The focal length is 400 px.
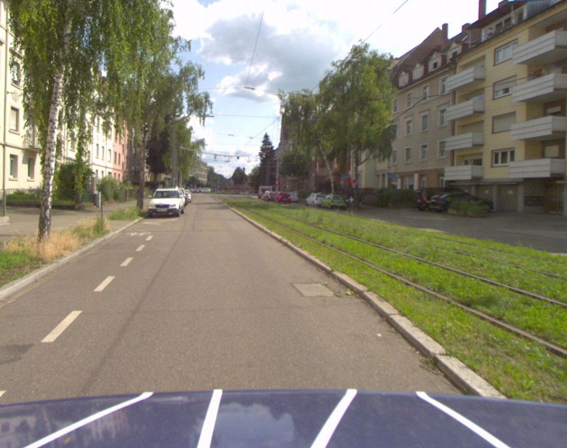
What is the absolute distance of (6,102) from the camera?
2230cm

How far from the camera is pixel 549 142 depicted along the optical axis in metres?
32.4

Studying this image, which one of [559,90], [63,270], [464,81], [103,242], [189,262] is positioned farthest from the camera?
[464,81]

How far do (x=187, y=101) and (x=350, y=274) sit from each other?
62.1 feet

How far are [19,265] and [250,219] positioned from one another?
41.4 ft

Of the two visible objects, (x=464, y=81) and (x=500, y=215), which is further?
(x=464, y=81)

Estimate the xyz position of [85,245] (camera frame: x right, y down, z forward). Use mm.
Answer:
(-5235, 584, 9714)

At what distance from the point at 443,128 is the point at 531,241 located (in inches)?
1109

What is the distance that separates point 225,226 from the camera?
1662cm

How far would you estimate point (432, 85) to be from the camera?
4394 cm

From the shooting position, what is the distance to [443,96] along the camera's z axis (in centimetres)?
4225

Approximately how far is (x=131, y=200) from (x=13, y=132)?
13.3 m

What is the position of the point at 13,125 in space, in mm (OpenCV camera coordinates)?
(-18510, -6658, 23834)

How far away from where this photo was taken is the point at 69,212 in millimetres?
19743

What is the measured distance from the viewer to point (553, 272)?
937cm

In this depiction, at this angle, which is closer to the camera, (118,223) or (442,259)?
(442,259)

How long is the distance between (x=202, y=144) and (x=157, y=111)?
5094 centimetres

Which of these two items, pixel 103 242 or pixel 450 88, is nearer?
pixel 103 242

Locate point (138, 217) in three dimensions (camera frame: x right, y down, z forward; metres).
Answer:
(-7.36, -0.33, 18.81)

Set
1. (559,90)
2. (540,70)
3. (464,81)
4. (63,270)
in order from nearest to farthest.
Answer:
(63,270) < (559,90) < (540,70) < (464,81)

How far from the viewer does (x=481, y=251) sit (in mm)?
11852

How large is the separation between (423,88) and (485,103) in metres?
10.4

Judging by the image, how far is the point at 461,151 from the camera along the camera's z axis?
1568 inches
